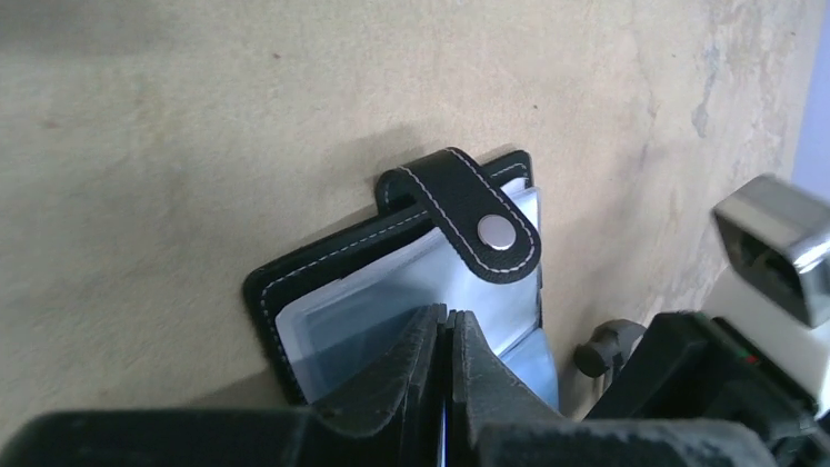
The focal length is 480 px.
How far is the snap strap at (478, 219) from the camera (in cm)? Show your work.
Actual size: about 4.2 cm
Opposite edges: (398, 168), (539, 258)
Size in pixels = sqrt((539 - 398)^2 + (258 - 168)^2) = 167 px
Depth = focal length * actual size / size in pixels = 480 * 4.2 / 167 = 12.1 cm
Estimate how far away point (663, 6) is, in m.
0.23
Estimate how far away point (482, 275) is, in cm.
10.8
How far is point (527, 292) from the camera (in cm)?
17.8
